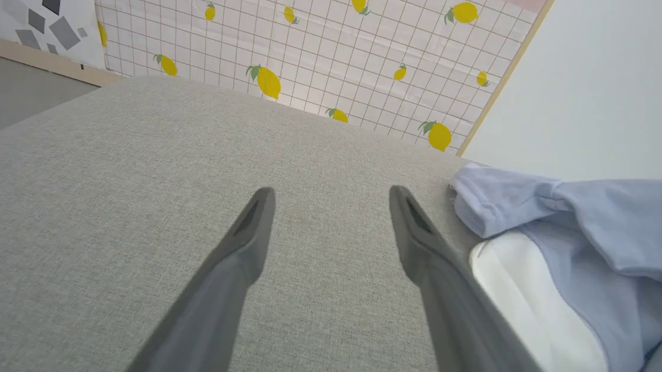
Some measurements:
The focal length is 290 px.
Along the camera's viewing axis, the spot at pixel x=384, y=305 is 0.21 meters out.
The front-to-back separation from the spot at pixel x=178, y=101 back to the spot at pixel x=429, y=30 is 0.42 meters.
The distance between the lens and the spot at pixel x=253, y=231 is 0.09 meters.
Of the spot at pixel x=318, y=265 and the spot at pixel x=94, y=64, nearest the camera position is the spot at pixel x=318, y=265.
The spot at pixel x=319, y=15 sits 0.79 meters from the camera.
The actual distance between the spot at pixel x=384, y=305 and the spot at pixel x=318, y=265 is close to 0.06 meters.
